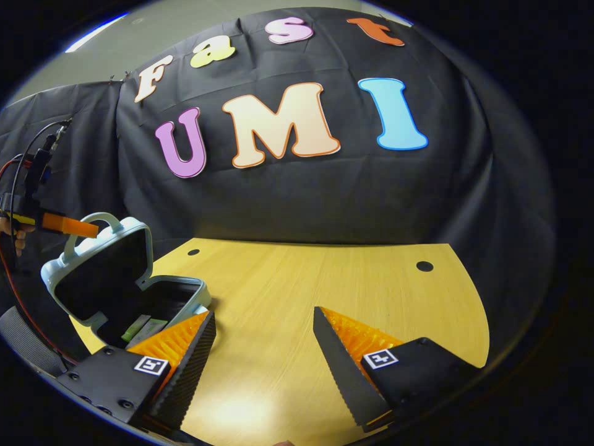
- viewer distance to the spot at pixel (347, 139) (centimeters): 56.8
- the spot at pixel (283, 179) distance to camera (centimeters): 65.5
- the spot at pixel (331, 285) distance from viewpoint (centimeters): 50.4
